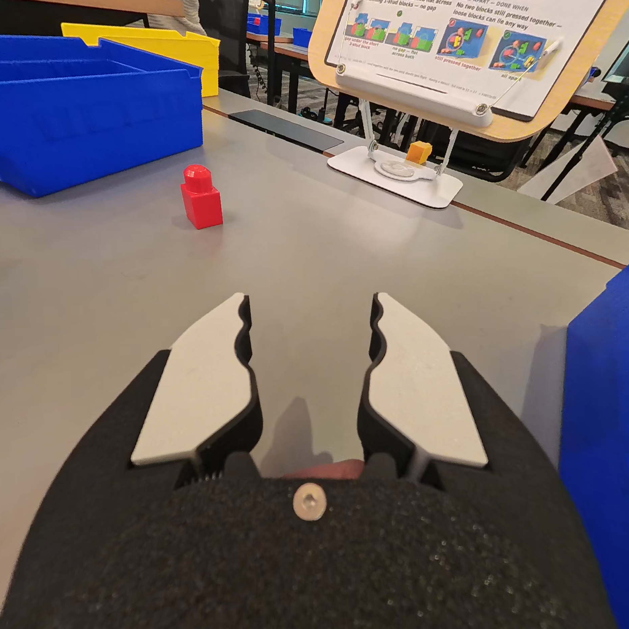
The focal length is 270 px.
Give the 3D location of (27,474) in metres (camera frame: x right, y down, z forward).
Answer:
(-0.153, 0.085, 0.143)

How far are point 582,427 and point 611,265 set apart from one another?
1.141 feet

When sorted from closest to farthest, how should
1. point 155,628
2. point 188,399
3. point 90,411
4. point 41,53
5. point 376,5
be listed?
1. point 155,628
2. point 188,399
3. point 90,411
4. point 376,5
5. point 41,53

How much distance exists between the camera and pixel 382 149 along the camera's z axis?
60.0 centimetres

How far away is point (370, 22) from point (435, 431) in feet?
1.675

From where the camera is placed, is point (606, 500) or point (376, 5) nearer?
point (606, 500)

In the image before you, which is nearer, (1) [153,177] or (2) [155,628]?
(2) [155,628]

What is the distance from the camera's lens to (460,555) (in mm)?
43

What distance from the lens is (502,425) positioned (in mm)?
67

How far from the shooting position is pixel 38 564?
44 mm

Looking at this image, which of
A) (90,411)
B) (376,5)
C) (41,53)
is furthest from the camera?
(41,53)

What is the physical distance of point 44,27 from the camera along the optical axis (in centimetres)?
53.3

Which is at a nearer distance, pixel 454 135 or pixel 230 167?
pixel 454 135

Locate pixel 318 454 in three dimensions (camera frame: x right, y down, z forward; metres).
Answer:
(0.002, 0.088, 0.170)

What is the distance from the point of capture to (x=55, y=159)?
0.299 meters

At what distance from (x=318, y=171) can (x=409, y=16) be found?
21.2 cm

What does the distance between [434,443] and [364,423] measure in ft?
0.060

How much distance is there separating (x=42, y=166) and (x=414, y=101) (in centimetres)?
44.0

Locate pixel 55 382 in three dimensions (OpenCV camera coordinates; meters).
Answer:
(-0.169, 0.045, 0.175)

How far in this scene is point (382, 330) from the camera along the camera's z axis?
9.9 cm

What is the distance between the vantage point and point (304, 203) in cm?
38.4

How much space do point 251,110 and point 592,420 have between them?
0.810 metres

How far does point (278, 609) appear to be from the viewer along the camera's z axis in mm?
38
